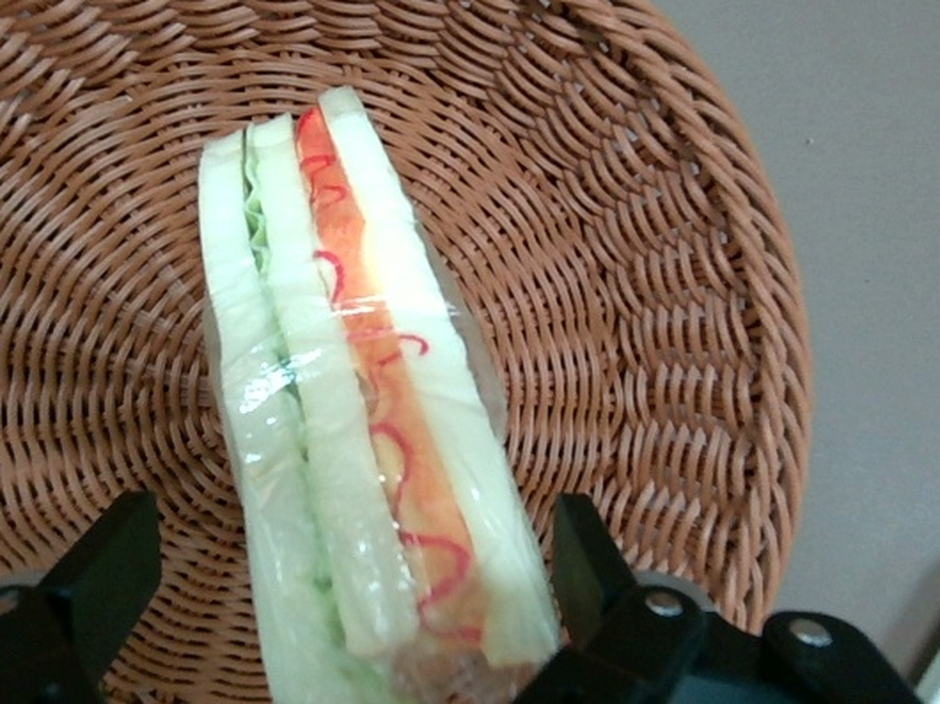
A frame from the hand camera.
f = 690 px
Query: What lateral offset do the fingertips have to make up to be aligned with the reddish-brown wicker basket at x=0, y=261? Roughly is fine.
Result: 11 centimeters to the left
Query: What distance along the pointing axis separates the jaws from the reddish-brown wicker basket at x=0, y=261? Roughly is fine.
Result: 5 centimeters
Query: State the up/down offset of the reddish-brown wicker basket at x=0, y=261 from the gripper's pointing line in the gripper's own frame. Roughly is fine.
Result: 5 centimeters up
